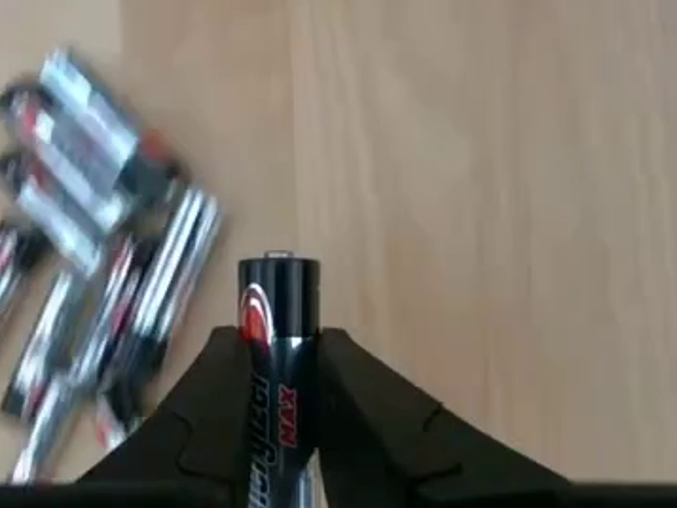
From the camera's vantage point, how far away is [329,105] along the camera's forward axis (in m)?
0.16

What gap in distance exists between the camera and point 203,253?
0.15 metres

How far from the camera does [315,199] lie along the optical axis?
163 millimetres

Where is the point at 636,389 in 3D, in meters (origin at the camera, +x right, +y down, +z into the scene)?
(0.071, 0.033, 0.161)

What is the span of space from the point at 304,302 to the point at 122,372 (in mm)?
76

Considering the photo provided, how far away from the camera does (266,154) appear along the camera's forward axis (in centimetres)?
16.3

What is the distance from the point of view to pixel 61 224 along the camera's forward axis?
153 millimetres

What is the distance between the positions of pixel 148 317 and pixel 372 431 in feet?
0.30

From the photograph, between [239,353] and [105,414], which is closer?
[239,353]

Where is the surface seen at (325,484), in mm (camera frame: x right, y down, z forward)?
(-2, 35, 93)

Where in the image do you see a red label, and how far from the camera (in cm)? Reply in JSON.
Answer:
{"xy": [287, 417], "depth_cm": 9.5}

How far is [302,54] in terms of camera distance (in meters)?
0.17

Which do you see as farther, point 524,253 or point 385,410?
point 524,253

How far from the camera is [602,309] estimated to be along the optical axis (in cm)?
16.2

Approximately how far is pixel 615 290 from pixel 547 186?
0.03 meters

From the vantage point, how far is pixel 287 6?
0.541 ft

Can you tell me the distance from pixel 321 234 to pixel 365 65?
0.05 m
